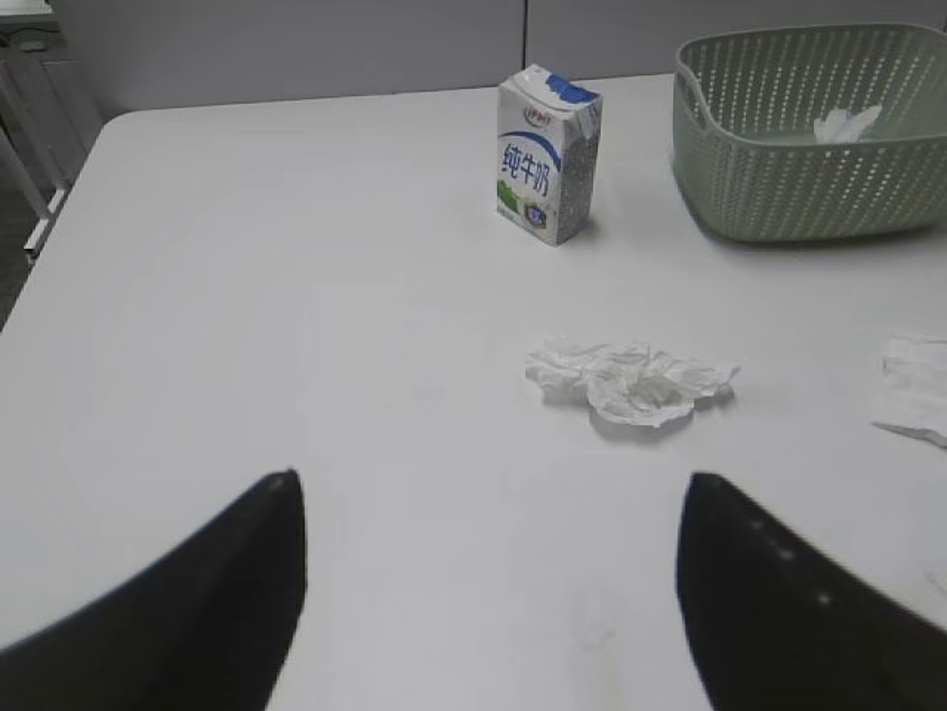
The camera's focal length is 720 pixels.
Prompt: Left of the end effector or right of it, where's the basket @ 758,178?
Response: Hmm, right.

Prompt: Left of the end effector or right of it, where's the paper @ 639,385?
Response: Hmm, right.

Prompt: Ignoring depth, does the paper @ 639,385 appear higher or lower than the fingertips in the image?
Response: The paper @ 639,385 is higher in the image.

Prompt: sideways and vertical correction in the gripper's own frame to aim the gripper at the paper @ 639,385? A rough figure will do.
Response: The gripper should go 9 cm right and 10 cm down.

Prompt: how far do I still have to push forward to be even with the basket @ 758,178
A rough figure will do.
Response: Estimated 38 cm.

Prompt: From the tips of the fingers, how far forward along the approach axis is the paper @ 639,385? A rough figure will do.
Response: About 29 cm.

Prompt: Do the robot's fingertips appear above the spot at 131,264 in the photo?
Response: No.

